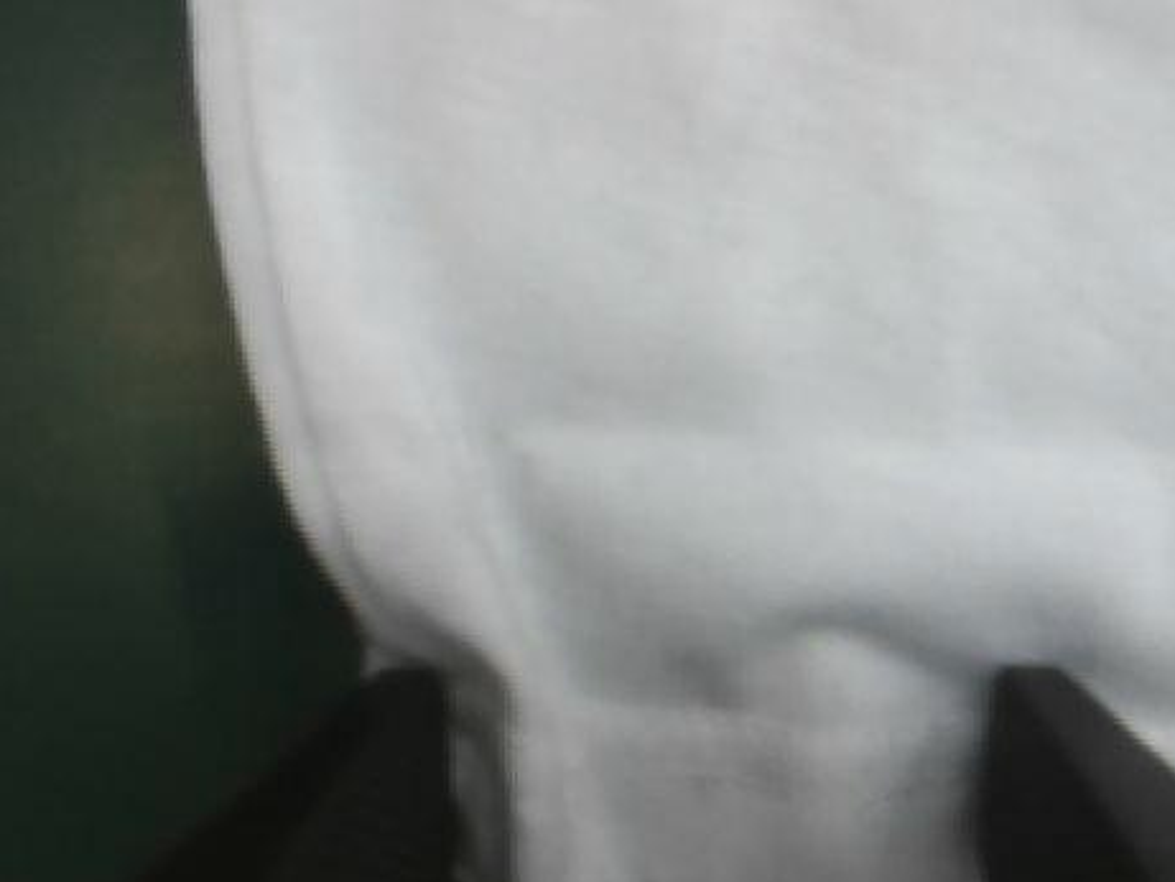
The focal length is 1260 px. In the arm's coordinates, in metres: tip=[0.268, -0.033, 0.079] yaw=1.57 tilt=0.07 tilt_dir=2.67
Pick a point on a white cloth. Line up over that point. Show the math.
White cloth: pixel (809, 302)
Spot straight below the gripper: (732, 755)
Gap right in the image ≈ 0.008 m
Gap up in the image ≈ 0.044 m
Image right, in the arm's axes = (cos(yaw), sin(yaw)) = (cos(1.57), sin(1.57)) = (0.001, 1.000)
Image up, in the arm's axes = (-sin(yaw), cos(yaw)) = (-1.000, 0.001)
Move = gap right × image right + gap up × image up = 0.008 × (0.001, 1.000) + 0.044 × (-1.000, 0.001) = (-0.044, 0.008) m
New position = tip + move = (0.268, -0.033) + (-0.044, 0.008) = (0.224, -0.025) m
Distance to move = √((-0.044)² + 0.008²) = 0.045 m
Lined up already (within 0.02 m)? 0.045 ≥ 0.02, so no
